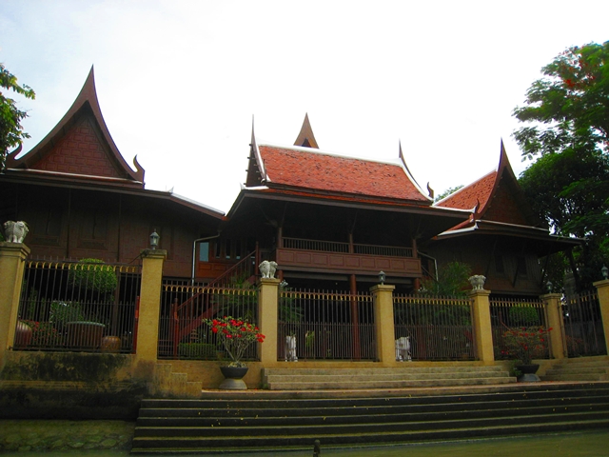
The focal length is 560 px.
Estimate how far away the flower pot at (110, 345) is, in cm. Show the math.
Opposite edges: (101, 344), (121, 344)
Real span: about 33.7 cm
Apparent span = 121 - 101 = 20 px
Depth = focal length * real span / apparent span = 560 * 33.7 / 20 = 943.6 cm
